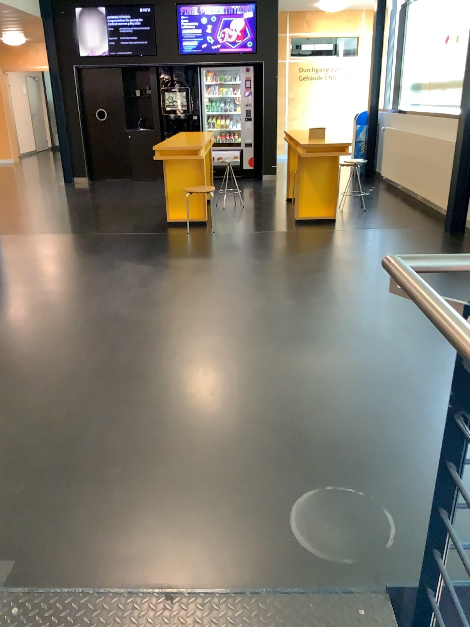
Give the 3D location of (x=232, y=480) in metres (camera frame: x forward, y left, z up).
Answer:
(1.97, 0.01, -0.65)

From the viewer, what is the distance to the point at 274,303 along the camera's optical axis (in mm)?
3670

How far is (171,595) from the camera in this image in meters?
1.52

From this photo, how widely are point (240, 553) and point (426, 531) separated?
0.58m

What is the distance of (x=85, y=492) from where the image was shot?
1.91 meters

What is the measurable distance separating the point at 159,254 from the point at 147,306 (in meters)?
1.27

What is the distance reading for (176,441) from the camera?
2203 millimetres

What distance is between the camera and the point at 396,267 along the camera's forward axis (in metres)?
1.15

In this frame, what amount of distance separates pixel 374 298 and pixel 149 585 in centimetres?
267

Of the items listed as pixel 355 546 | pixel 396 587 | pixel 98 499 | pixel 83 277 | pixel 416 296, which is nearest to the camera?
pixel 416 296

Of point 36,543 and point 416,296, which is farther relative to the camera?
point 36,543

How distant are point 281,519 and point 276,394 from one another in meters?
0.82

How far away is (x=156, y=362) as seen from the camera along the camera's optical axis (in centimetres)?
287

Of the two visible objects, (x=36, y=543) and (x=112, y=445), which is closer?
(x=36, y=543)

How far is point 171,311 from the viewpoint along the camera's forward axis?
3570 mm

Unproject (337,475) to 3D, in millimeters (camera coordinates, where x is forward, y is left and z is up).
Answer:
(1981, -393, -637)

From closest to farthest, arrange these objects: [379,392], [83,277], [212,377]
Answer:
[379,392] → [212,377] → [83,277]

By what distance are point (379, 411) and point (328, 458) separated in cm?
43

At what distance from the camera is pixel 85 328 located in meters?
3.32

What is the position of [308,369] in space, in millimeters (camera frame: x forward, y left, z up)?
(2770, -394, -334)

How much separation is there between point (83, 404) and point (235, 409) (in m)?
0.72

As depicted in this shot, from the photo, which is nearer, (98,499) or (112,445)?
(98,499)

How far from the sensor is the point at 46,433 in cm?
226
